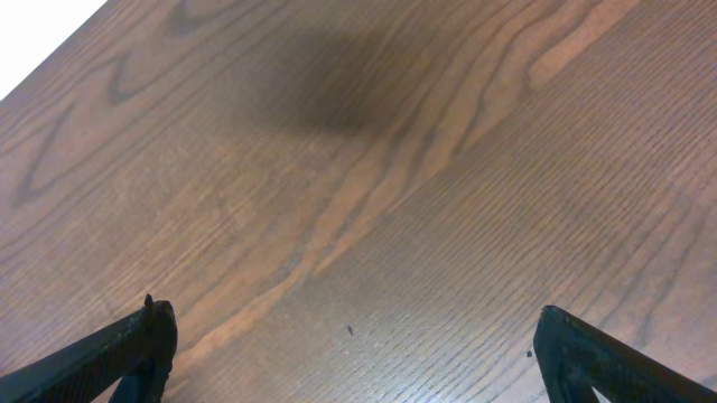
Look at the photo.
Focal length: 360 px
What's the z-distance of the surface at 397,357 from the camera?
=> 27.0 centimeters.
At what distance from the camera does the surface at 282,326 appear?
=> Roughly 28.9 centimeters.
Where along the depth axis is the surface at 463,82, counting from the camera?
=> Its depth is about 28.6 centimeters.
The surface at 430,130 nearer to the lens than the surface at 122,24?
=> yes
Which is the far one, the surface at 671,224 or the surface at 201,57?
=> It would be the surface at 201,57.
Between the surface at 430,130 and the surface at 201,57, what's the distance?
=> The distance is about 22.1 centimeters.
